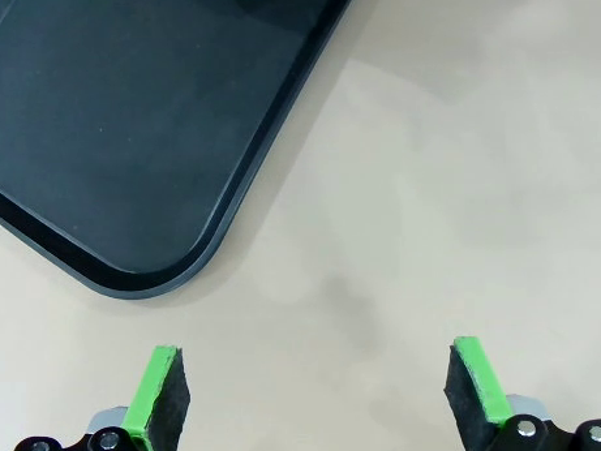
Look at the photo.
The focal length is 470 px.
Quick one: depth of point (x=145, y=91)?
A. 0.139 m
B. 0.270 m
B. 0.270 m
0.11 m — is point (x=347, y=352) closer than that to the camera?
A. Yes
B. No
B. No
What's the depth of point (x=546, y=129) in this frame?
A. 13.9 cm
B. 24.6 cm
B. 24.6 cm
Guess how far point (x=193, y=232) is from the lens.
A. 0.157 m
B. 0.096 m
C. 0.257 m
C. 0.257 m
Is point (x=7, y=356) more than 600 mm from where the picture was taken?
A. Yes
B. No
B. No
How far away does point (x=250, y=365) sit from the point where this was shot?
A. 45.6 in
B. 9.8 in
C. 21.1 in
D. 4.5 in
B. 9.8 in
